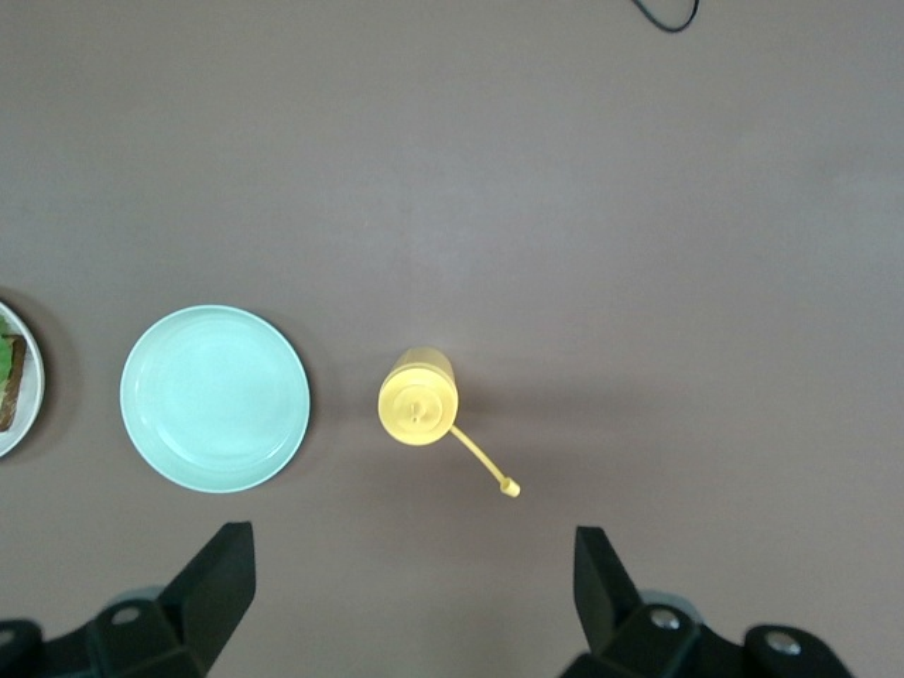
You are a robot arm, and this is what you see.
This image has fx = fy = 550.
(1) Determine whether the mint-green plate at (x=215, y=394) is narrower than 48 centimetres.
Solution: Yes
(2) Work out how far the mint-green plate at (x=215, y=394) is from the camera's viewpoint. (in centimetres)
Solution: 58.5 centimetres
